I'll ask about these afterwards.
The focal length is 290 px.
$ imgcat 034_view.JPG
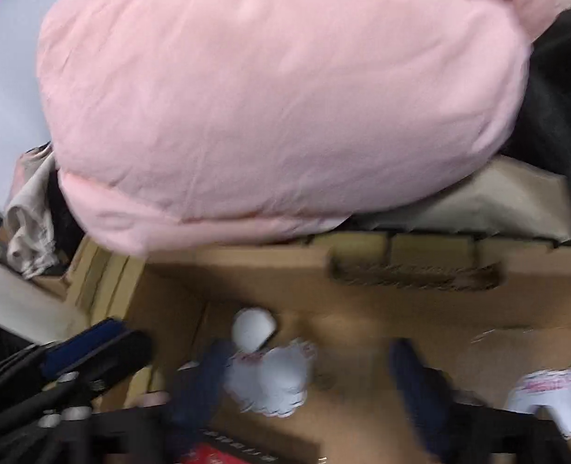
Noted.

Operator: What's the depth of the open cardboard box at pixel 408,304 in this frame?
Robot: 119 millimeters
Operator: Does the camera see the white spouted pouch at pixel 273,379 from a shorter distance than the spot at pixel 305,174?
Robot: No
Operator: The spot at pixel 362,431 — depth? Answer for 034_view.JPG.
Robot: 118 millimeters
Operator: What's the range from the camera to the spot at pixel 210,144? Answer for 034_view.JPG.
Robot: 114 millimeters
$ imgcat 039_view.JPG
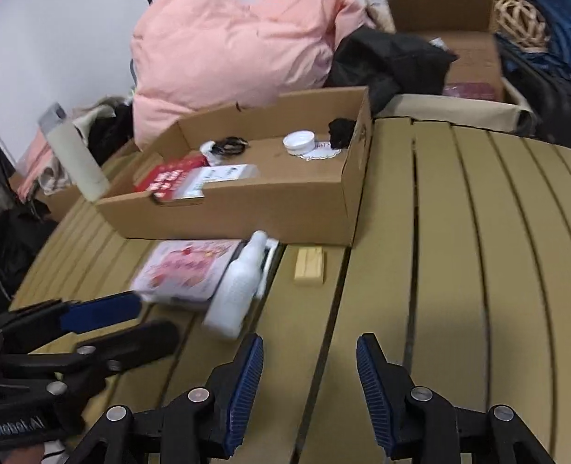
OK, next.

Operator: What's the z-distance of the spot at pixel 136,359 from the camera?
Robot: 99 millimeters
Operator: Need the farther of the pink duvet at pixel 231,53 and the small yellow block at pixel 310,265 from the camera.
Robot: The pink duvet
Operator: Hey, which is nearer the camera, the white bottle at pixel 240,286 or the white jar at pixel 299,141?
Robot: The white bottle
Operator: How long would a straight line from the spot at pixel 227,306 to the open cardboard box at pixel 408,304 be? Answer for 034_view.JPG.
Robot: 125 millimeters
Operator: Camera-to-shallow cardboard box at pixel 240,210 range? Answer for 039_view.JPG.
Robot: 238 millimeters
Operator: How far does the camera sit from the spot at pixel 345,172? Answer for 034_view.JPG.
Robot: 118 millimeters
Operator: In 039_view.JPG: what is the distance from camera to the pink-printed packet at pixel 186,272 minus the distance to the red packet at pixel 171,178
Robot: -104 millimeters
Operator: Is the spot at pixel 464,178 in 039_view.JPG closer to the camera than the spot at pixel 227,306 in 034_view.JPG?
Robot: No
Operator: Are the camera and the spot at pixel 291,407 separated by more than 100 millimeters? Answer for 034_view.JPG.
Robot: Yes
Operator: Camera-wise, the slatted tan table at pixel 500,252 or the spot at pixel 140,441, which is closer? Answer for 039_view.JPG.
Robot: The spot at pixel 140,441
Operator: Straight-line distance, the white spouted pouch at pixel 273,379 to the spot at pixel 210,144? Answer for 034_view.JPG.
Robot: 132 millimeters
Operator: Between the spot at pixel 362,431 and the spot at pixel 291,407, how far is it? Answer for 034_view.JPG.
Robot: 43 millimeters
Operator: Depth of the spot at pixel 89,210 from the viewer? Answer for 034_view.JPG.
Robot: 194 millimeters
